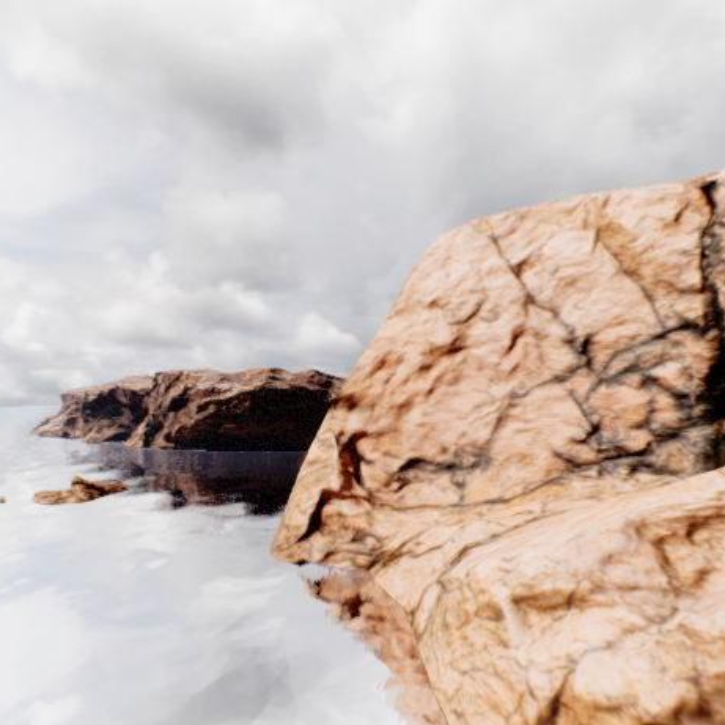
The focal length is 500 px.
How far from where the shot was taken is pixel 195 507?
46341 millimetres

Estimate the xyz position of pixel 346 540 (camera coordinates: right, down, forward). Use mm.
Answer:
(-1125, 12018, 32666)

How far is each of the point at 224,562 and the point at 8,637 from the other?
13.0 meters

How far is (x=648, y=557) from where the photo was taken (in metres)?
16.9

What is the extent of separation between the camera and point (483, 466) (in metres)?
37.2

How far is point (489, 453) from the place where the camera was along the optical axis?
37.4 m

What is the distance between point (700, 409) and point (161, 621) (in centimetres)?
3318

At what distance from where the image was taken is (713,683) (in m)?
12.5

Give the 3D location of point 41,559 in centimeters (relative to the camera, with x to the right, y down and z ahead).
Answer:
(-2165, 1328, 3067)

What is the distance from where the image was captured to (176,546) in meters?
34.2

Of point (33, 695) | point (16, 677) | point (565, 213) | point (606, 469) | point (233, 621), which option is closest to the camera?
point (33, 695)

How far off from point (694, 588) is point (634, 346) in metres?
23.4

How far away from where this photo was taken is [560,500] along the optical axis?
31.3m

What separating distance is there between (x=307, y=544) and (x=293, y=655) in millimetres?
11912

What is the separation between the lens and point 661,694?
12.8m

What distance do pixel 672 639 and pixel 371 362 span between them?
33.2m

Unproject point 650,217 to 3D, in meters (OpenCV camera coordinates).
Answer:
(19.45, -9.57, 38.08)

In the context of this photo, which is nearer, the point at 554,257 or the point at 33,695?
the point at 33,695

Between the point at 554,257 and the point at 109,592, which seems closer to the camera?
the point at 109,592

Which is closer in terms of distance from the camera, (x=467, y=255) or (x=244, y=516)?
(x=244, y=516)

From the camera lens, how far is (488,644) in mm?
16648

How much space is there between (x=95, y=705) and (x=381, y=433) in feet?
94.9

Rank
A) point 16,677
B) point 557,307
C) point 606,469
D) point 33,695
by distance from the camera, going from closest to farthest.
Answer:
point 33,695
point 16,677
point 606,469
point 557,307
